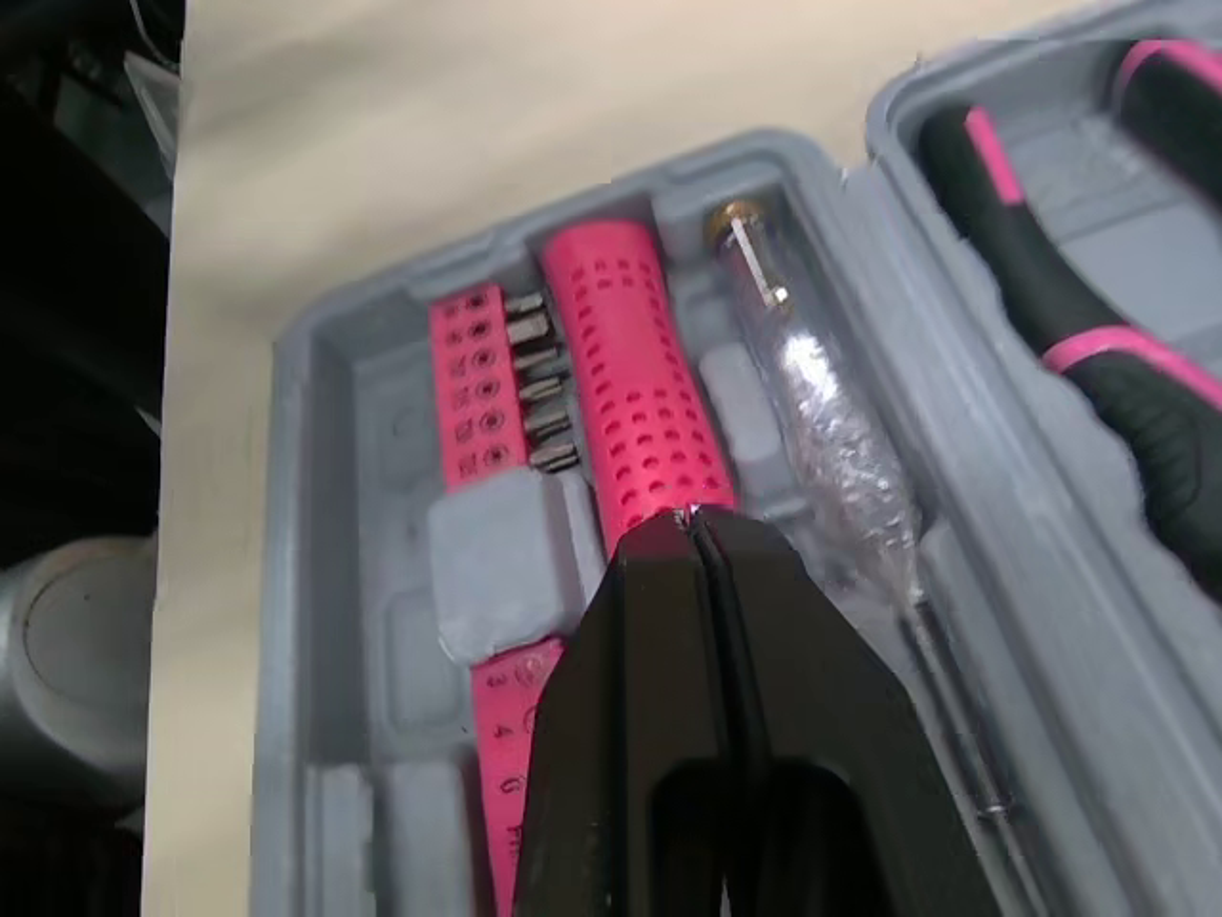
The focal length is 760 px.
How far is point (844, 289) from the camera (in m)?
0.13
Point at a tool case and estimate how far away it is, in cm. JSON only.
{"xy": [1079, 654], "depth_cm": 9.3}
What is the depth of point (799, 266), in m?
0.14
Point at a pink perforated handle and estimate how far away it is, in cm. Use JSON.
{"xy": [655, 453], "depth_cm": 12.1}
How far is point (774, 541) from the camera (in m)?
0.09
